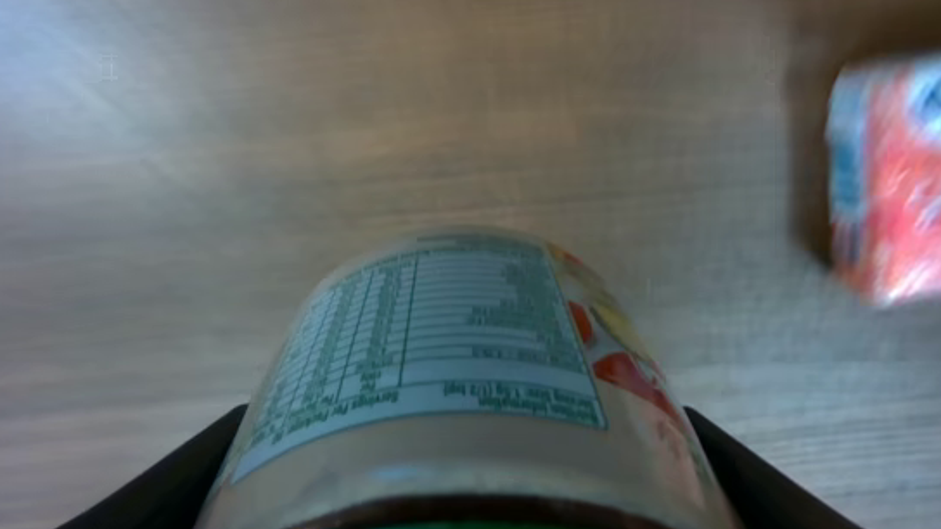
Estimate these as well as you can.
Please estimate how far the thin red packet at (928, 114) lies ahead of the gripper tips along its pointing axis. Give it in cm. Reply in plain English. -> Projected onto the approach axis, the distance from the fingertips to the thin red packet comes to 8.5 centimetres.
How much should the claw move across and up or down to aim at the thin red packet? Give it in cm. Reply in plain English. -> Before approaching the thin red packet, the arm must first move 13.0 centimetres right and 3.5 centimetres up.
